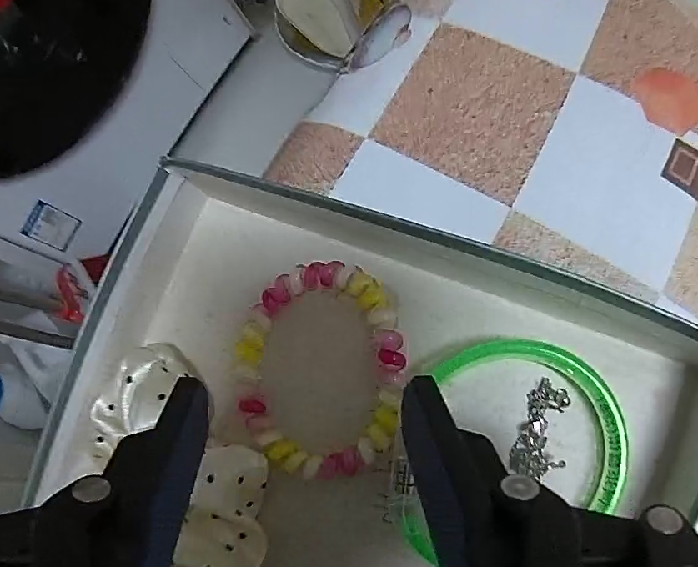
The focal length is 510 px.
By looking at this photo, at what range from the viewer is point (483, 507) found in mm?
76

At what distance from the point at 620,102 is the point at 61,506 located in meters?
0.21

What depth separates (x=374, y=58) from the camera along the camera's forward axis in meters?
0.21

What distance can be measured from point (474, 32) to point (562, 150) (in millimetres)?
67

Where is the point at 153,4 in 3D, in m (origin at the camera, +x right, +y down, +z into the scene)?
(-0.314, -0.460, 0.711)

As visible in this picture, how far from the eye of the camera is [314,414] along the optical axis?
174 millimetres

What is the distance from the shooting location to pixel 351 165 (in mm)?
199

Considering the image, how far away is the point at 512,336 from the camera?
0.533 ft

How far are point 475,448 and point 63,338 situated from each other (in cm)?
76.4

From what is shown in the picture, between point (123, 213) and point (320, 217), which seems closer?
point (320, 217)

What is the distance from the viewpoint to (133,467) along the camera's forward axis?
0.266 ft

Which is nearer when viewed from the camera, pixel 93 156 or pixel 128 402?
pixel 128 402

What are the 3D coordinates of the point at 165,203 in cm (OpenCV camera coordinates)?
(-7.1, -3.1, 18.9)

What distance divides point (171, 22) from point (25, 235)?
44.6 centimetres

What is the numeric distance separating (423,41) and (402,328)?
0.12 metres

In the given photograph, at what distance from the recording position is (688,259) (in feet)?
0.51

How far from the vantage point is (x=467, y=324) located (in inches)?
6.63

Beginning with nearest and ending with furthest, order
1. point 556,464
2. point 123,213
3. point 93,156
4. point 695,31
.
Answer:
1. point 556,464
2. point 695,31
3. point 93,156
4. point 123,213

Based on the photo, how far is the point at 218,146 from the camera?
3.100ft

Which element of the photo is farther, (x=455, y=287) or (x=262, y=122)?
(x=262, y=122)

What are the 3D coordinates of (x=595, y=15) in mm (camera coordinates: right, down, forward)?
(111, -115, 184)

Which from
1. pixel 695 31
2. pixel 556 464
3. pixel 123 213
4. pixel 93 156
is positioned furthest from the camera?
pixel 123 213

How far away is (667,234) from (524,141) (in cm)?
6.5
